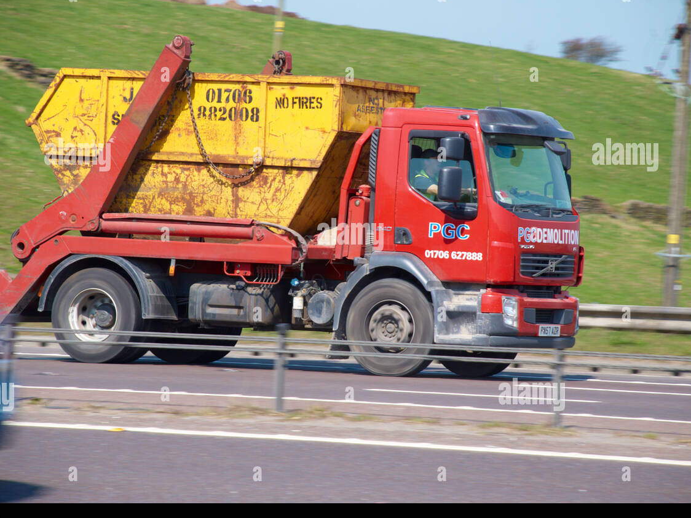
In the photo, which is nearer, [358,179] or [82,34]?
[358,179]

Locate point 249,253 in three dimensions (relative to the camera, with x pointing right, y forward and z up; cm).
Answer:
(-127, 1228, 7)

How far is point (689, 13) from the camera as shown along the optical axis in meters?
18.1

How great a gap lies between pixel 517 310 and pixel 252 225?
3.68 meters

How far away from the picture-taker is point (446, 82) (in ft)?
120

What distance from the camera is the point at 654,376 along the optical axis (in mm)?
14317

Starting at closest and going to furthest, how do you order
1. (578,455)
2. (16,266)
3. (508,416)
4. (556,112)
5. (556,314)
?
(578,455), (508,416), (556,314), (16,266), (556,112)

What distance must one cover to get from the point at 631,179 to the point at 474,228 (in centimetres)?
2084

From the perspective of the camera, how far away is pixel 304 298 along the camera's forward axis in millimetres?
12337

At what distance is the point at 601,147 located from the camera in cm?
3216

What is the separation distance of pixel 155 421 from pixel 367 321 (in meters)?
4.21

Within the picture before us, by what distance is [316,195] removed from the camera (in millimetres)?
12296

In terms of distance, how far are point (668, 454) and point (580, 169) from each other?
2411 cm

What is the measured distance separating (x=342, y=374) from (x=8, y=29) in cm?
2765

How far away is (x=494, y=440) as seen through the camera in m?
7.78

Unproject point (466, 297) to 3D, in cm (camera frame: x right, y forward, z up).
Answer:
(151, 1146, -48)

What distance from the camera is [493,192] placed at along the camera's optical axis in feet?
37.1

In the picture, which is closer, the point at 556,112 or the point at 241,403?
the point at 241,403

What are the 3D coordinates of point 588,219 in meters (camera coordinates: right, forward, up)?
(6.78, 25.70, 1.10)

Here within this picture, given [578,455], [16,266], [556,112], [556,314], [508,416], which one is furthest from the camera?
[556,112]

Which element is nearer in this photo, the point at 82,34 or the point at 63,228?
the point at 63,228

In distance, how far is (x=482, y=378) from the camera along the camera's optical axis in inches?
501

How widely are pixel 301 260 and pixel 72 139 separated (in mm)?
3881
